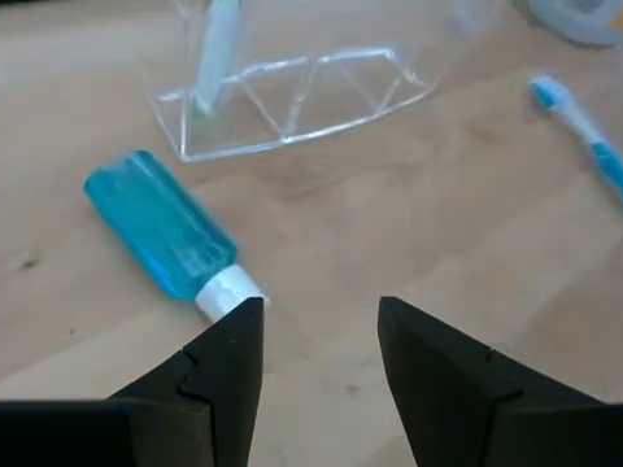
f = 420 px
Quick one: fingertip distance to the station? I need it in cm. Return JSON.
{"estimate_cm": 17.4}

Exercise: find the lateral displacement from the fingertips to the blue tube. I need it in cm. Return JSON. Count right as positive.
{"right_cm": -5.6}

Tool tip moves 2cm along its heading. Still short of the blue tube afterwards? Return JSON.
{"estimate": true}

